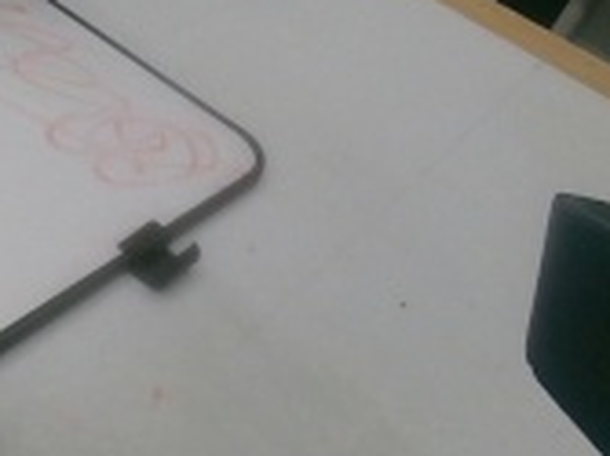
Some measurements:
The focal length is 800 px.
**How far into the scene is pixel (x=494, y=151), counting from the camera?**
348 millimetres.

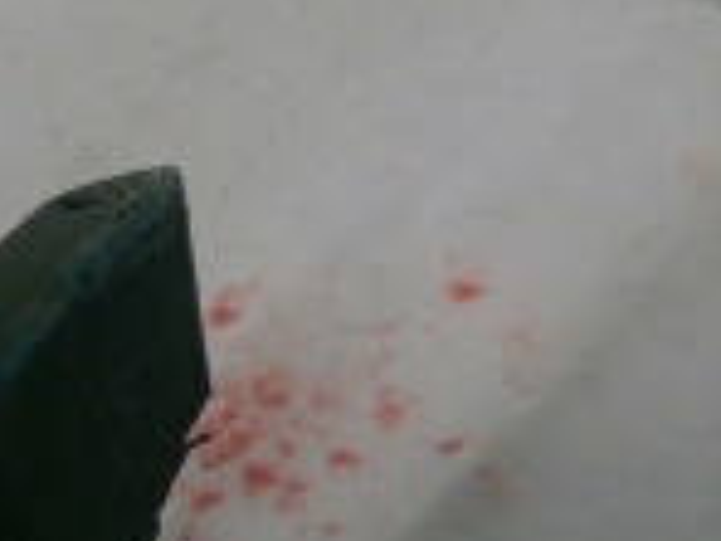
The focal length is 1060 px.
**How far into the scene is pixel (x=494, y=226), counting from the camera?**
137 millimetres.

